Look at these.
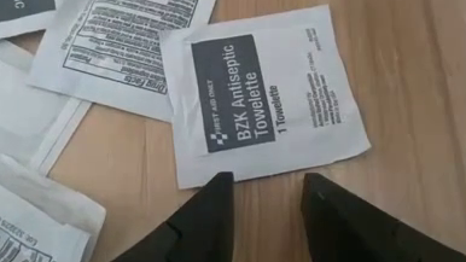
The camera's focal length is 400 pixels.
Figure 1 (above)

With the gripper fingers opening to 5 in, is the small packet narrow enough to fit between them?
yes

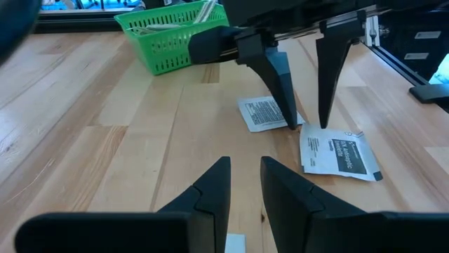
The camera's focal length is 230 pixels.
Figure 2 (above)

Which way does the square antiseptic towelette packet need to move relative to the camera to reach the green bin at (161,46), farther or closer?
farther

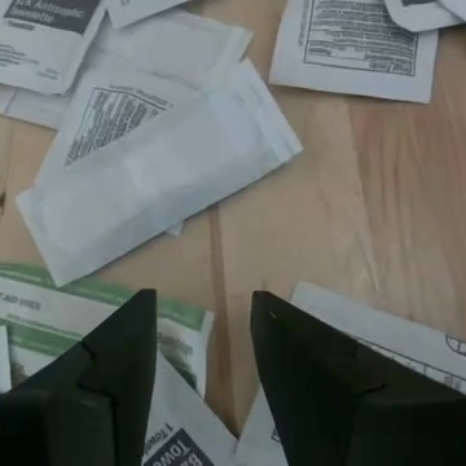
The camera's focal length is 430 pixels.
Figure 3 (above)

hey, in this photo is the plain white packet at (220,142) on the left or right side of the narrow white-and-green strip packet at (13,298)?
right

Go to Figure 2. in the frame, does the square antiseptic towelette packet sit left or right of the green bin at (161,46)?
right

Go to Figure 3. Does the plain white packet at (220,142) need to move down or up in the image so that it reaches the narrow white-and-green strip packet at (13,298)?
down

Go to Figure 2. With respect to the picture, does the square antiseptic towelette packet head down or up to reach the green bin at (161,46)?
up

